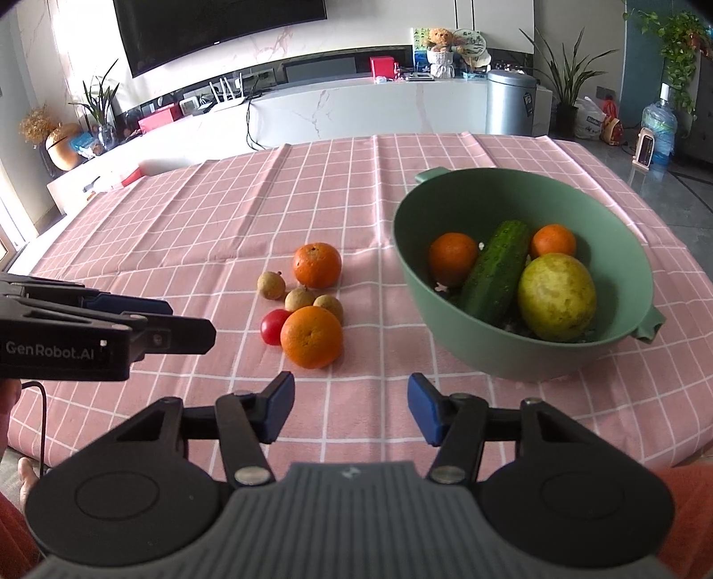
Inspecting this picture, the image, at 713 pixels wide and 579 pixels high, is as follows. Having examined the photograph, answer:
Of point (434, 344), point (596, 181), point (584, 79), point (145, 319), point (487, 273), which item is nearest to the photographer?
point (145, 319)

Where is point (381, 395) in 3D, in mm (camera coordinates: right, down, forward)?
(20, 66, 224)

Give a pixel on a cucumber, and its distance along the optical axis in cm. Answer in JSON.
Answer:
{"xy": [495, 271], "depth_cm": 22.3}

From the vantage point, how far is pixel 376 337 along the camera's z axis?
0.259 metres

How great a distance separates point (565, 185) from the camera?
0.795ft

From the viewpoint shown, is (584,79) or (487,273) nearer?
(487,273)

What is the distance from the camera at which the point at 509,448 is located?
0.180 meters

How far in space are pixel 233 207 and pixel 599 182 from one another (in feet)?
1.841

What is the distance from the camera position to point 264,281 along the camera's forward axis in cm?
28.9

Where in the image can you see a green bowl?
(446, 339)

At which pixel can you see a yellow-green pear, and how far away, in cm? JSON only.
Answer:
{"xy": [557, 296], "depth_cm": 19.6}

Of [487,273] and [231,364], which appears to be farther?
[231,364]

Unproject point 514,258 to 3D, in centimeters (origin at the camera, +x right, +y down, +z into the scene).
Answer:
(12.5, -3.2, 23.4)

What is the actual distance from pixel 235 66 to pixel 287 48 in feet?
1.056

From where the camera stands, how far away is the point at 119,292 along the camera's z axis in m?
0.344

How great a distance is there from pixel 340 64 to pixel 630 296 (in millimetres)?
1959

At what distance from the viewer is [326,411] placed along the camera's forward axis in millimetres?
221

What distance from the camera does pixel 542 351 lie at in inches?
5.85

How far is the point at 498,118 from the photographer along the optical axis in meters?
1.331

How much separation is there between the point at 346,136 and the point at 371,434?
1.715 metres
